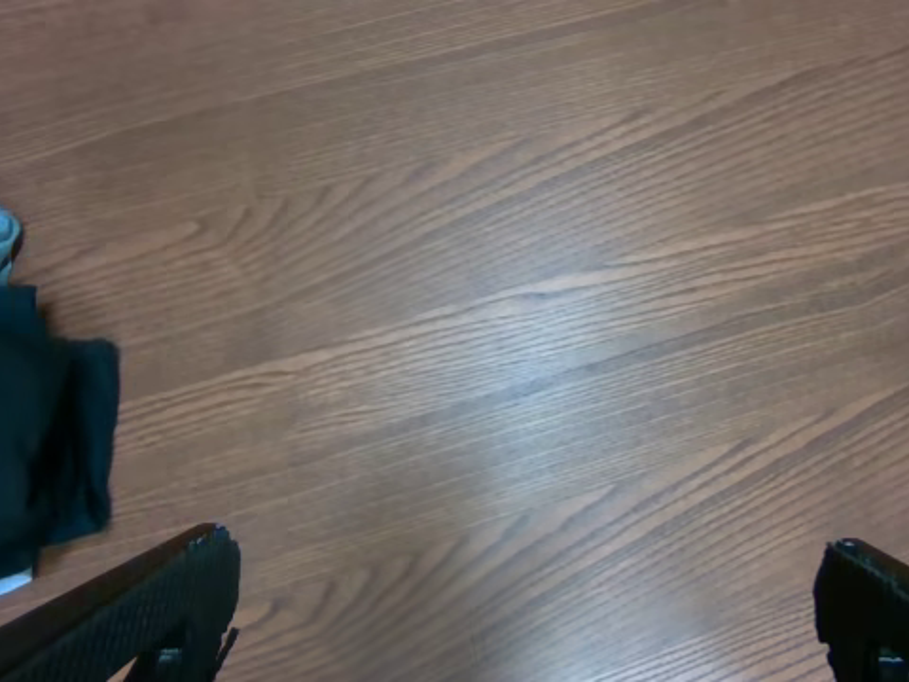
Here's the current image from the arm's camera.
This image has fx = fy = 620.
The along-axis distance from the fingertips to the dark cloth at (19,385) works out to 0.231 m.
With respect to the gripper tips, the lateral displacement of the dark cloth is 0.294 m left.
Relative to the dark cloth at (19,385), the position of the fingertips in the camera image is lower.
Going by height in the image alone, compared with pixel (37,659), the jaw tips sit higher.
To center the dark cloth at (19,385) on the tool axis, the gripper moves 0.294 m left and 0.104 m down.
